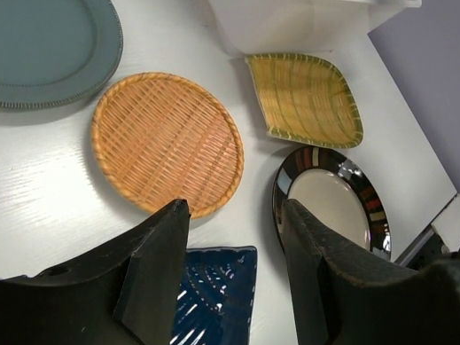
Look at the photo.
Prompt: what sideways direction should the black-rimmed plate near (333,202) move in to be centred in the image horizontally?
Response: left

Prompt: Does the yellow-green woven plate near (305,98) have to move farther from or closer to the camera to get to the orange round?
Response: closer

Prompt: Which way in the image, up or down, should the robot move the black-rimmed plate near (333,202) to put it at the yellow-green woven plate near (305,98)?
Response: up

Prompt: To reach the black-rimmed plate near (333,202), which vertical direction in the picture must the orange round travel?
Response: down

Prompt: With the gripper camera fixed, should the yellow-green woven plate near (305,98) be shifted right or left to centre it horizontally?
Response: left

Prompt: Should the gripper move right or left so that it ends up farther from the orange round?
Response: right

